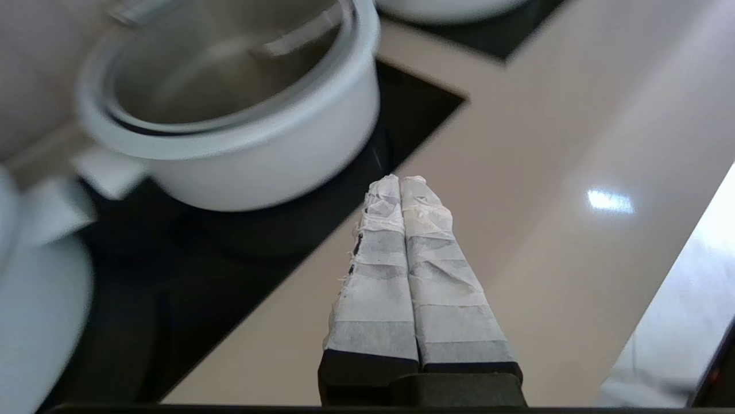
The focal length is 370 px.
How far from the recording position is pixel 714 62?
519 mm

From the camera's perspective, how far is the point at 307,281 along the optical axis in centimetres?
39.1

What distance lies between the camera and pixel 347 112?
0.42m

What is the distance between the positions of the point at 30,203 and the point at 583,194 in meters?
0.59

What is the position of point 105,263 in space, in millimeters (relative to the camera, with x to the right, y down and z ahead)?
(-308, 59, 437)

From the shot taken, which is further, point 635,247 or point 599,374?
point 635,247

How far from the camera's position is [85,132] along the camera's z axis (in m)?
0.55

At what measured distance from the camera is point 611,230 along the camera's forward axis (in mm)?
391

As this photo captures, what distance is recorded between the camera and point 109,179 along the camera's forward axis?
396mm

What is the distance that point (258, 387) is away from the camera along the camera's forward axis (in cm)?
33.6

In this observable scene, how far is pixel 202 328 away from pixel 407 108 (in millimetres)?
382

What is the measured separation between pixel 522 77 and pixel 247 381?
0.53m

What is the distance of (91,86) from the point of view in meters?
0.42

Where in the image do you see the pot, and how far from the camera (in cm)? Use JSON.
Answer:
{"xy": [247, 149], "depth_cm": 36.7}

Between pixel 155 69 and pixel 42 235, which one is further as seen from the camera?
pixel 155 69

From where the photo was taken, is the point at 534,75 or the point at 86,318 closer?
the point at 86,318

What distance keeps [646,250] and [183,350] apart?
0.47 meters

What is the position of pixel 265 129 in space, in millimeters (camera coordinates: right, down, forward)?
(-95, -78, 348)
